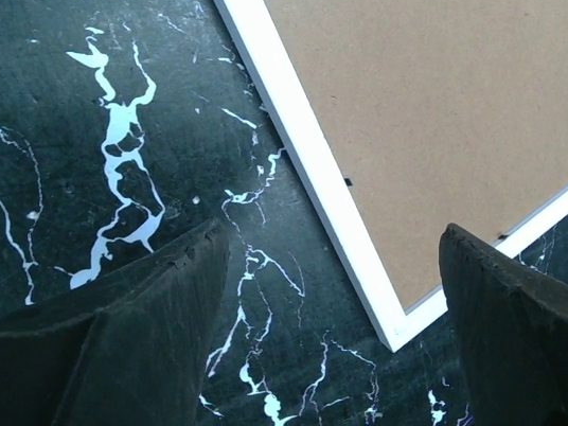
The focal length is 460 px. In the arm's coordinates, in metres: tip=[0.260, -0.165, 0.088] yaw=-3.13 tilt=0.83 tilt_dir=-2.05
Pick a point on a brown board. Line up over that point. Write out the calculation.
Brown board: pixel (495, 38)
Where the gripper would land: (261, 190)
Error right in the picture ≈ 0.129 m
Error up in the picture ≈ 0.076 m
Picture right, in the arm's axes = (cos(yaw), sin(yaw)) = (cos(-3.13), sin(-3.13)) = (-1.000, -0.012)
Picture up, in the arm's axes = (-sin(yaw), cos(yaw)) = (0.012, -1.000)
Move = error right × picture right + error up × picture up = 0.129 × (-1.000, -0.012) + 0.076 × (0.012, -1.000) = (-0.128, -0.078) m
Target = tip + move = (0.260, -0.165) + (-0.128, -0.078) = (0.132, -0.243) m
Length of the move = √((-0.128)² + (-0.078)²) = 0.150 m
Lined up before the move (within 0.02 m)? 0.150 ≥ 0.02, so no
